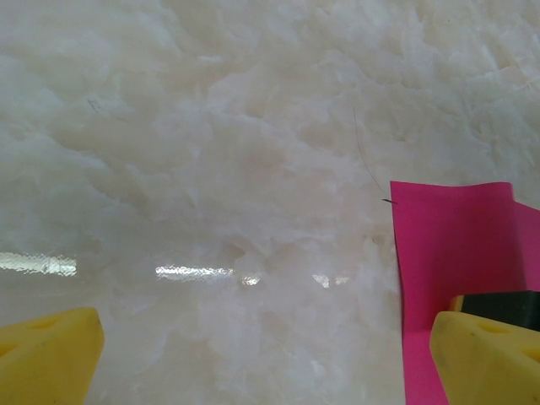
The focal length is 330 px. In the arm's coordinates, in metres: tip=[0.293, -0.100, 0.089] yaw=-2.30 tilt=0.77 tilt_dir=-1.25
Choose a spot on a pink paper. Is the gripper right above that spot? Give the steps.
Pink paper: pixel (467, 240)
Going straight down, the gripper lands at: (198, 302)
Gap right in the image ≈ 0.196 m
Gap up in the image ≈ 0.039 m
Image right, in the arm's axes = (cos(yaw), sin(yaw)) = (cos(-2.30), sin(-2.30)) = (-0.666, -0.746)
Image up, in the arm's axes = (-sin(yaw), cos(yaw)) = (0.746, -0.666)
Move = gap right × image right + gap up × image up = 0.196 × (-0.666, -0.746) + 0.039 × (0.746, -0.666) = (-0.101, -0.172) m
Target = tip + move = (0.293, -0.100) + (-0.101, -0.172) = (0.192, -0.272) m
Length of the move = √((-0.101)² + (-0.172)²) = 0.199 m
Lined up (within 0.02 m)? 0.199 ≥ 0.02, so no
